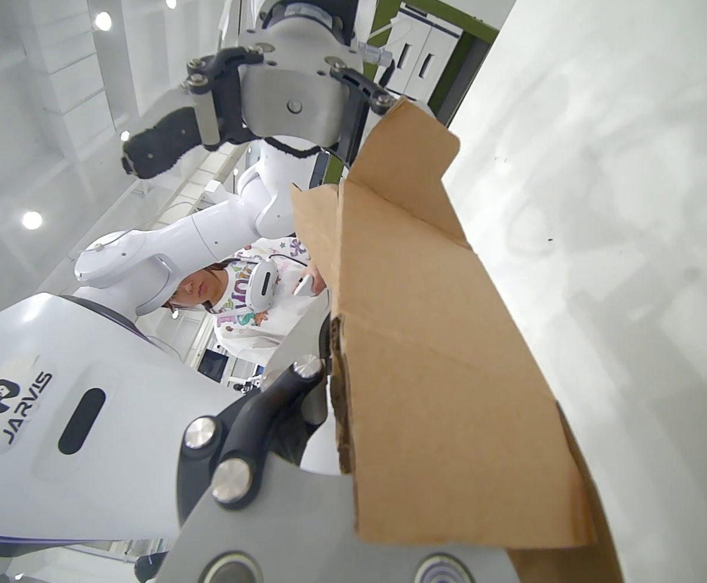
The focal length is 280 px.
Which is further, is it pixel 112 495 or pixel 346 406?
pixel 112 495

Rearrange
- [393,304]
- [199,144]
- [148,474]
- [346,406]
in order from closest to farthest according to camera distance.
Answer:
[346,406]
[393,304]
[199,144]
[148,474]

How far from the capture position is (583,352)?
0.624ft

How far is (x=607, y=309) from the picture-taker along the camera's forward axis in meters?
0.180

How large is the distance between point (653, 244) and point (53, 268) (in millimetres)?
5760

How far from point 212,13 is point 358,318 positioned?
725.3 cm

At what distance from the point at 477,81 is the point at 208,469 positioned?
0.555 meters

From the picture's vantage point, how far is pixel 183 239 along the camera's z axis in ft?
1.478

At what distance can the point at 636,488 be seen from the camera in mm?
140

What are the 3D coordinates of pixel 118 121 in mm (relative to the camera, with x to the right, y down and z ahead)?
(-3593, -2599, 3982)

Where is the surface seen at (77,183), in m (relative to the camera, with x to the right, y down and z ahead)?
(-3.918, -1.531, 3.699)

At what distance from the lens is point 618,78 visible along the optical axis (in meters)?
0.191

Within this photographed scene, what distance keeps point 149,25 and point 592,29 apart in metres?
5.984

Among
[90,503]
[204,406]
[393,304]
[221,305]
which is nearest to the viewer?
[393,304]

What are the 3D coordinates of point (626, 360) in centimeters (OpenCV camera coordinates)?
(16.8, 4.3, 16.2)

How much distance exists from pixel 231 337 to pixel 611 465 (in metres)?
0.872

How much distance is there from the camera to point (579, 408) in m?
0.184

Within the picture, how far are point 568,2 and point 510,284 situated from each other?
302mm

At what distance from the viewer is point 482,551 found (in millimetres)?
50

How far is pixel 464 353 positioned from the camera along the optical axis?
7.7cm

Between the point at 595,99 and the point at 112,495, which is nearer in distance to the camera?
the point at 595,99

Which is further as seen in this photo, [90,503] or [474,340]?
[90,503]

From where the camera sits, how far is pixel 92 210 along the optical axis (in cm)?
406.4
